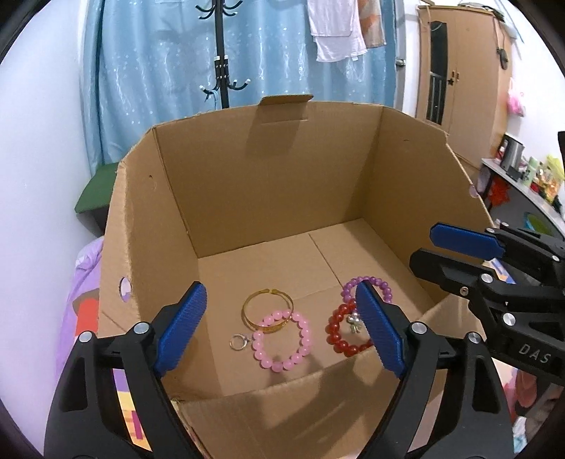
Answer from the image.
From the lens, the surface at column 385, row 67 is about 40.5 in away.
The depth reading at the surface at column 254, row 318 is 9.9 in.
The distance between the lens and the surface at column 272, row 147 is 9.9 in.
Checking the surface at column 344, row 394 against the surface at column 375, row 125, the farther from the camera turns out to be the surface at column 375, row 125.
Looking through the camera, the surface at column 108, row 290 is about 4.2 in away.
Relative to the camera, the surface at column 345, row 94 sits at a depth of 43.1 in.
